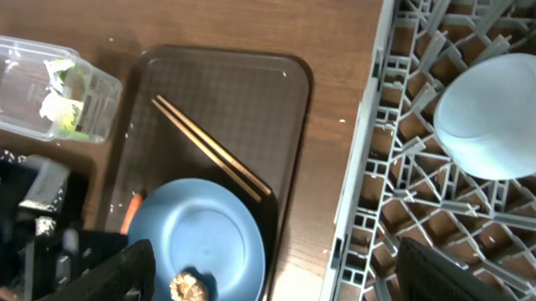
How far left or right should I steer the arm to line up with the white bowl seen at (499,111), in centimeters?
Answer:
right: 19.4
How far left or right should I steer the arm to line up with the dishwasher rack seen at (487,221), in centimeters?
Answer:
right: 23.1
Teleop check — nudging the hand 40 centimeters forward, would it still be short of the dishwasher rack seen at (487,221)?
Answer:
no
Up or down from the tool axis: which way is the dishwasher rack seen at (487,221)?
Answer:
down
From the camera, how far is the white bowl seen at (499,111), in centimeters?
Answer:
25.0
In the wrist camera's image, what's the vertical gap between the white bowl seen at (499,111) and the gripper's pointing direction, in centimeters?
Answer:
up: 0.5
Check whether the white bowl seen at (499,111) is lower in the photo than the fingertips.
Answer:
no
